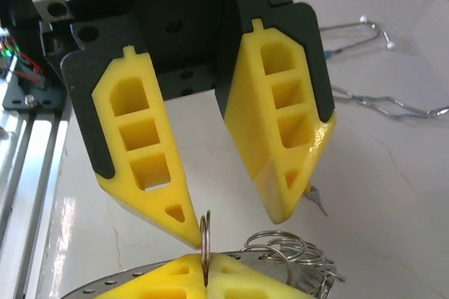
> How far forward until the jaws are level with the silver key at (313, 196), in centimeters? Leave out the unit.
22.4
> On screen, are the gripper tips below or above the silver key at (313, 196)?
below
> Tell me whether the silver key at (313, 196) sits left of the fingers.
no
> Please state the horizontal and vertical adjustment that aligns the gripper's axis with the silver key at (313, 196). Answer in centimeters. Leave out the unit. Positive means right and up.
12.5, -11.8
